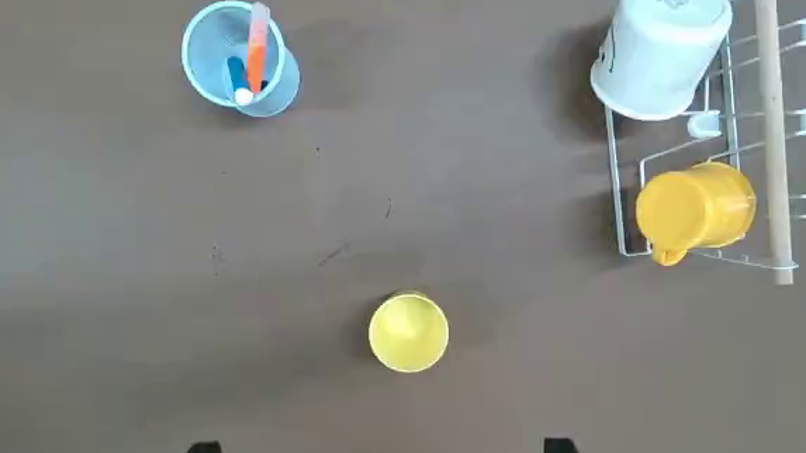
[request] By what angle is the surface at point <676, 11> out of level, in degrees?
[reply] 33°
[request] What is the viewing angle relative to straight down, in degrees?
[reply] 4°
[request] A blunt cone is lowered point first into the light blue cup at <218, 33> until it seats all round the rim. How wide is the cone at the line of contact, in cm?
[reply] 8.0 cm
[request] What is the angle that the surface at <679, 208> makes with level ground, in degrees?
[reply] 54°
